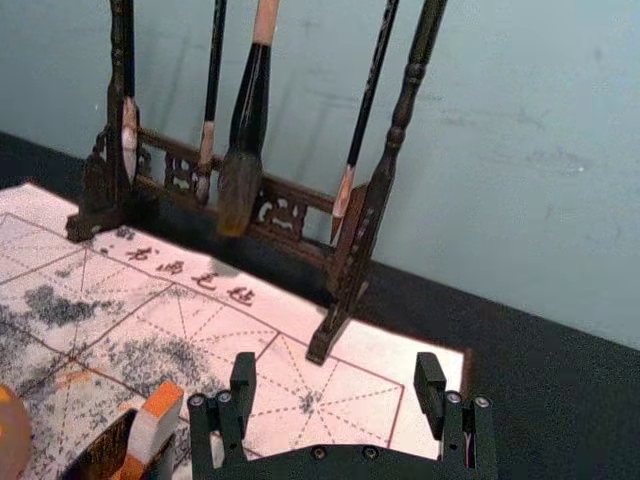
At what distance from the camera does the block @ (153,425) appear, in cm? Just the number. 14.6
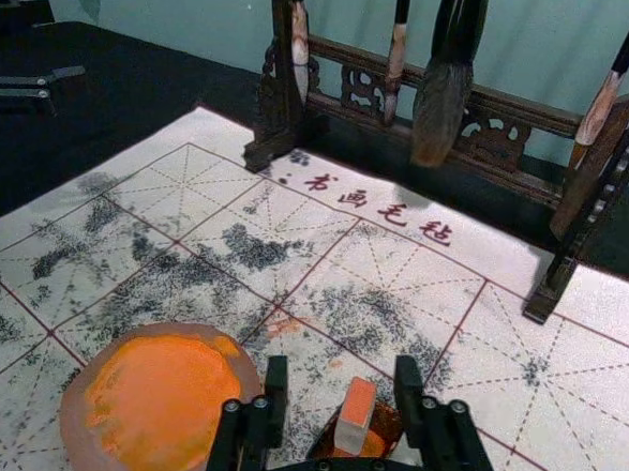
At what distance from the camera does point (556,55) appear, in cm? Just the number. 32.7
